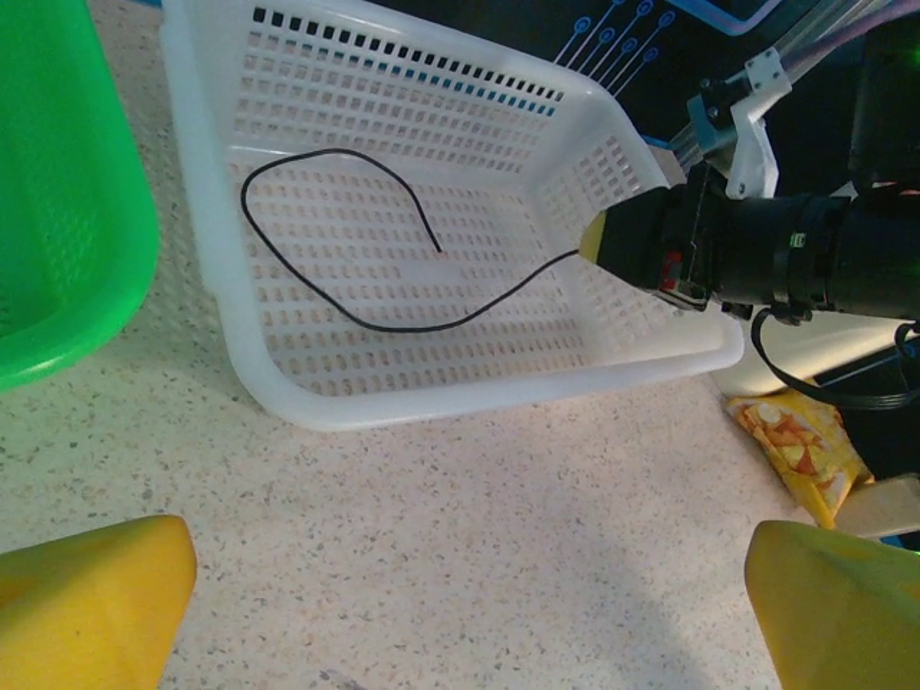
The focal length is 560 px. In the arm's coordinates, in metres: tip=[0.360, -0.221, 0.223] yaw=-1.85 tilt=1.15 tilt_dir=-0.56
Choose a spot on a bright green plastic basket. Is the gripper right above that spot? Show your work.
Bright green plastic basket: pixel (78, 229)
Where the gripper would land: (217, 648)
Gap right in the image ≈ -0.105 m
Gap up in the image ≈ 0.146 m
Image right, in the arm's axes = (cos(yaw), sin(yaw)) = (cos(-1.85), sin(-1.85)) = (-0.276, -0.961)
Image up, in the arm's axes = (-sin(yaw), cos(yaw)) = (0.961, -0.276)
Move = gap right · image right + gap up · image up = -0.105 · (-0.276, -0.961) + 0.146 · (0.961, -0.276) = (0.169, 0.061) m
Goal = tip + move = (0.360, -0.221) + (0.169, 0.061) = (0.529, -0.160) m
Distance to move = √(0.169² + 0.061²) = 0.180 m
Lined up (within 0.02 m)? 0.180 ≥ 0.02, so no
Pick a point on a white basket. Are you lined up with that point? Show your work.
White basket: pixel (512, 147)
Where the gripper would land: (217, 648)
Gap right in the image ≈ 0.137 m
Gap up in the image ≈ 0.379 m
Image right, in the arm's axes = (cos(yaw), sin(yaw)) = (cos(-1.85), sin(-1.85)) = (-0.276, -0.961)
Image up, in the arm's axes = (-sin(yaw), cos(yaw)) = (0.961, -0.276)
Move = gap right · image right + gap up · image up = 0.137 · (-0.276, -0.961) + 0.379 · (0.961, -0.276) = (0.326, -0.236) m
Goal = tip + move = (0.360, -0.221) + (0.326, -0.236) = (0.686, -0.457) m
Distance to move = √(0.326² + (-0.236)²) = 0.402 m
Lined up (within 0.02 m)? 0.402 ≥ 0.02, so no
